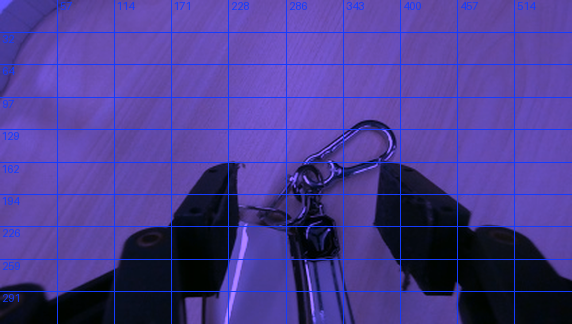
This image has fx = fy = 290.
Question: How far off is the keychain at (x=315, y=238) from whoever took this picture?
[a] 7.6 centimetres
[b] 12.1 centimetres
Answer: [b] 12.1 centimetres

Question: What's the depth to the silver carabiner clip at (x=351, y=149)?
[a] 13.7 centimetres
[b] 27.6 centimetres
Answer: [a] 13.7 centimetres

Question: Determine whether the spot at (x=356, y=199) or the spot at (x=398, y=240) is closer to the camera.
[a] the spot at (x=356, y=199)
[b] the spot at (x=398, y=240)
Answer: [b] the spot at (x=398, y=240)

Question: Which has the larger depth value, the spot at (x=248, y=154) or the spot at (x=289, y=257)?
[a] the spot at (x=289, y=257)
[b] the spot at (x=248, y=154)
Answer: [b] the spot at (x=248, y=154)

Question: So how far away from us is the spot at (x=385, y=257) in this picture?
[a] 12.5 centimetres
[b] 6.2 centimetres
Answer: [a] 12.5 centimetres

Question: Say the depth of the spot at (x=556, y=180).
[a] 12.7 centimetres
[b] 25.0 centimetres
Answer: [a] 12.7 centimetres

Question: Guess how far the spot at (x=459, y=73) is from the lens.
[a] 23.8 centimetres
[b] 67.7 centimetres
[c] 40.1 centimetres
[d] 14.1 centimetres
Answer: [d] 14.1 centimetres

